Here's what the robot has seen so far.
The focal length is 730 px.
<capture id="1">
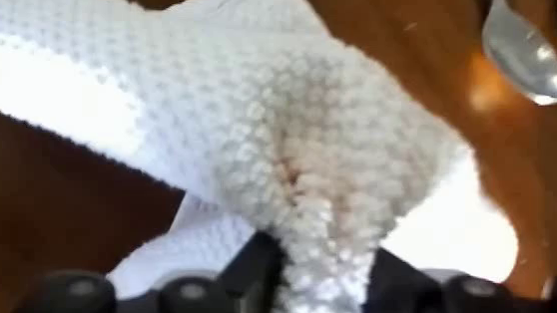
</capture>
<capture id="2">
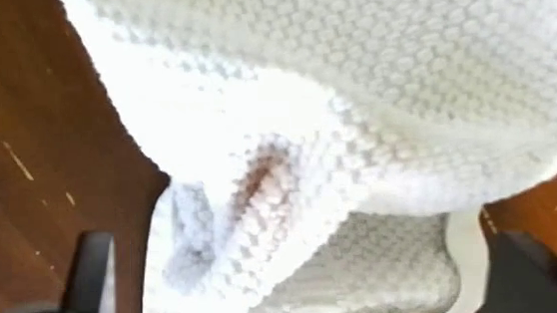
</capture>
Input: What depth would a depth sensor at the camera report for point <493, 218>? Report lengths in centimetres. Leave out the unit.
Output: 27.5
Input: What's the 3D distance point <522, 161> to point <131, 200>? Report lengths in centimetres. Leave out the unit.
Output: 12.7
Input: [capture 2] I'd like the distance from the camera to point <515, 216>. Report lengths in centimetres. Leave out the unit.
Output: 27.6
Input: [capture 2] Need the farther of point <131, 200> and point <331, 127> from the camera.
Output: point <131, 200>
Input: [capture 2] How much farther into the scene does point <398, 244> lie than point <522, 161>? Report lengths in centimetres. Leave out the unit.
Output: 3.2
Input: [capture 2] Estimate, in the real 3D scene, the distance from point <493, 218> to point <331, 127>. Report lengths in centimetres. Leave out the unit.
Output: 12.8
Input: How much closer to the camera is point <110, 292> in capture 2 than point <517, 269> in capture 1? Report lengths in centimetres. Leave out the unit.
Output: 18.4
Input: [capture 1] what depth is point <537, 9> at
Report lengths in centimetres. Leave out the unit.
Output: 34.3
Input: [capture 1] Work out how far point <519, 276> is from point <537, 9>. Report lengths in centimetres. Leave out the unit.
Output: 11.7
